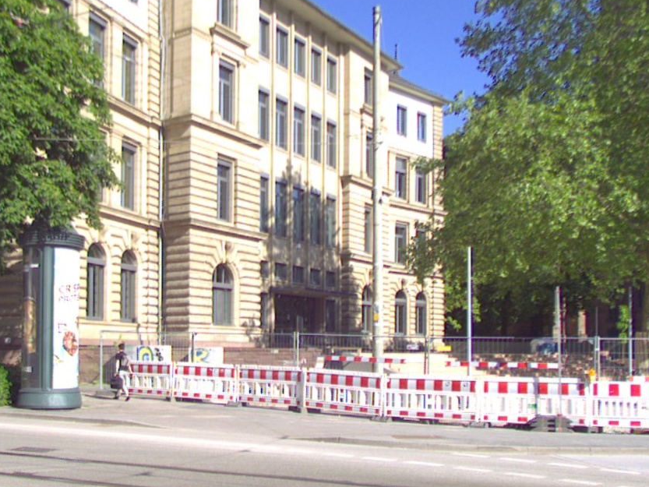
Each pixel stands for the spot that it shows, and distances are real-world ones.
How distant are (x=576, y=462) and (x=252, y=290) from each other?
26612 millimetres

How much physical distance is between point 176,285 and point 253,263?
523cm

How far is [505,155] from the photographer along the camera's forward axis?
27.8m

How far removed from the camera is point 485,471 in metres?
10.3

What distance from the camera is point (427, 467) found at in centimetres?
1052

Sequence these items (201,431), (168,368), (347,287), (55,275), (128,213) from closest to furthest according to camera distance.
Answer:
(201,431) < (55,275) < (168,368) < (128,213) < (347,287)

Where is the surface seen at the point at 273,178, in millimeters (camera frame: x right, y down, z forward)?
(-2727, -3224, 40716)

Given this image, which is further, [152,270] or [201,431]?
[152,270]

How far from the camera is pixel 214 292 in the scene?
35.6m

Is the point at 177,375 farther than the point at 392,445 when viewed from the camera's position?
Yes

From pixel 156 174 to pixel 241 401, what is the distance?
16.4 m

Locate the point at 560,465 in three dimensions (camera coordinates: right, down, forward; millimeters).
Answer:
(3251, 3041, 11376)

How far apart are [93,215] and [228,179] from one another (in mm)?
14626

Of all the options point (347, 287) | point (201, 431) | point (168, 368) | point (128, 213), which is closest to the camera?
point (201, 431)

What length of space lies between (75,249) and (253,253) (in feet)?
61.9

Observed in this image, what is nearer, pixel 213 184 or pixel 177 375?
pixel 177 375

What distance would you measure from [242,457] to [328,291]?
1363 inches

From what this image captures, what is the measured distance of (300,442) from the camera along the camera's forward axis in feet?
44.9

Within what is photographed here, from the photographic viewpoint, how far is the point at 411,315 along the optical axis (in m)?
55.8

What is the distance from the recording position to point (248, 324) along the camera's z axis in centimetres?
3699

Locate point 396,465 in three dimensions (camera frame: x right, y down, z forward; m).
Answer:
(0.96, 2.90, 10.55)

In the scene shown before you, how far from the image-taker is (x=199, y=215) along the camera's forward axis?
34370 millimetres

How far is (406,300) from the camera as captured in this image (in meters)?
55.9
